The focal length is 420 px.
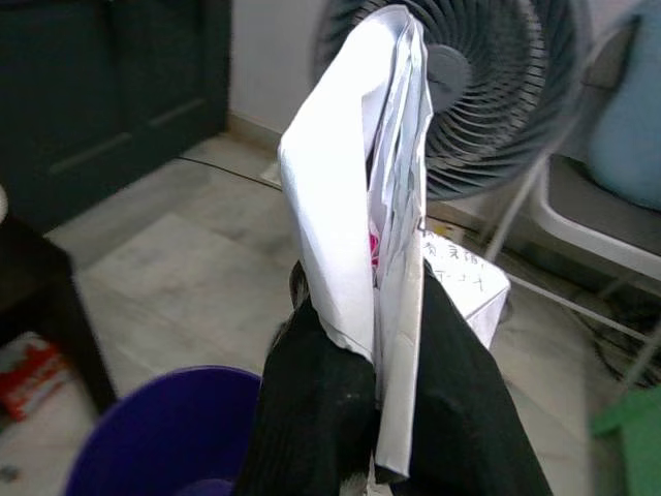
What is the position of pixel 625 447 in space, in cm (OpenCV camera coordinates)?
(57.7, 39.0, 81.6)

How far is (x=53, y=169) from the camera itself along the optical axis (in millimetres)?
958

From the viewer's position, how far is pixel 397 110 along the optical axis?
0.089 metres

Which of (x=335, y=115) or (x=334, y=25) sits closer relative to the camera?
(x=335, y=115)

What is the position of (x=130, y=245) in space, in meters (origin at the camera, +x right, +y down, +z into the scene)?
(-0.479, -0.002, 1.024)

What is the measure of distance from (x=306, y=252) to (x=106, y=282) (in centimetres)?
101.0

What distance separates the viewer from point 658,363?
1045 mm

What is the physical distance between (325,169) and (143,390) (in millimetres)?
530

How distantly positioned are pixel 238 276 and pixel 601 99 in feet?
3.003

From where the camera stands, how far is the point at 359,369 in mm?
59

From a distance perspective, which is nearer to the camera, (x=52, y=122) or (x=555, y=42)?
(x=555, y=42)

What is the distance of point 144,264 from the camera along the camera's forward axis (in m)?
0.992

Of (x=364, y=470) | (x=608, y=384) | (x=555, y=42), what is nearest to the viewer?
(x=364, y=470)

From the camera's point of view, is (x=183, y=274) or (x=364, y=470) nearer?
(x=364, y=470)

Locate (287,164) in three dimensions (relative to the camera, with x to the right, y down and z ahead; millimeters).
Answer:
(-6, -11, 59)

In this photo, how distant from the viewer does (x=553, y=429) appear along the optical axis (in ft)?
2.881

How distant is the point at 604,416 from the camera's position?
2.887 feet

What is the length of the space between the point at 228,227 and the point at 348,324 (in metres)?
1.105

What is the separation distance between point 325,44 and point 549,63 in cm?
20.8

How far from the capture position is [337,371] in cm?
5.7

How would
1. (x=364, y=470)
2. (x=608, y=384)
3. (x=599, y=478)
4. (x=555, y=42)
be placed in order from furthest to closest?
1. (x=608, y=384)
2. (x=599, y=478)
3. (x=555, y=42)
4. (x=364, y=470)

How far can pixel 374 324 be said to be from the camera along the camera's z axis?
0.213 ft

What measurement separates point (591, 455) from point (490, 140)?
0.789m
